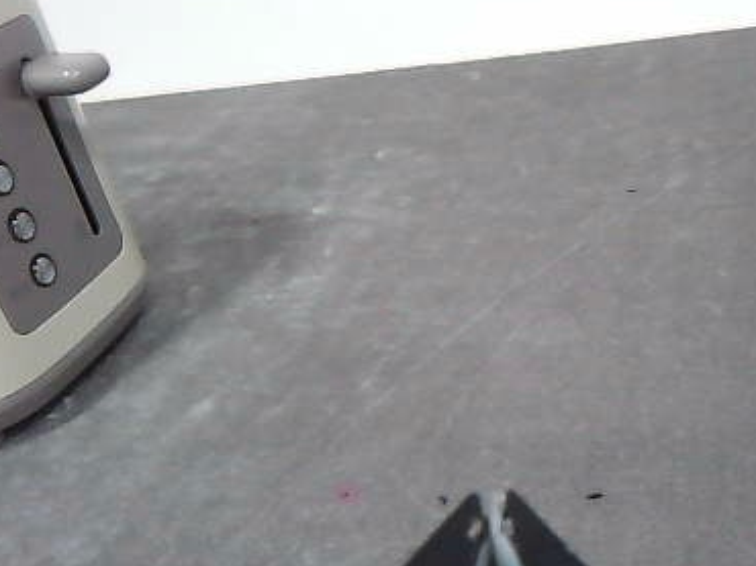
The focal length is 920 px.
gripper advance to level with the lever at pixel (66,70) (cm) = 28
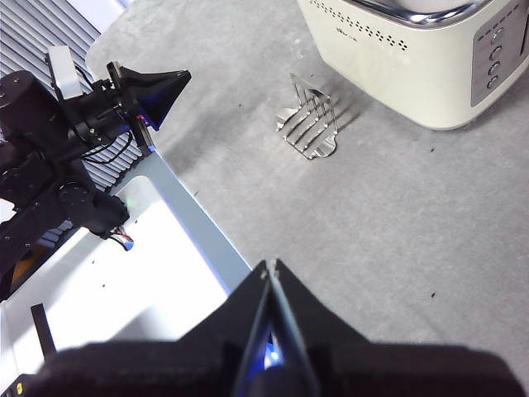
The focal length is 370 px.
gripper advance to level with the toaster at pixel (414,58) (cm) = 25
